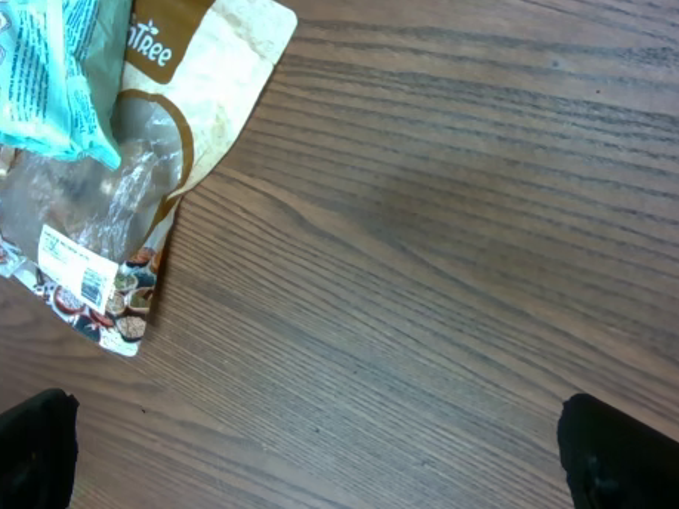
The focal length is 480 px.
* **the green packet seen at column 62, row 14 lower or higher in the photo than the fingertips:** higher
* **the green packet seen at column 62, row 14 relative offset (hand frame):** left 5 inches; up 3 inches; forward 8 inches
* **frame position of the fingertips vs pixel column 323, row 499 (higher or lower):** higher
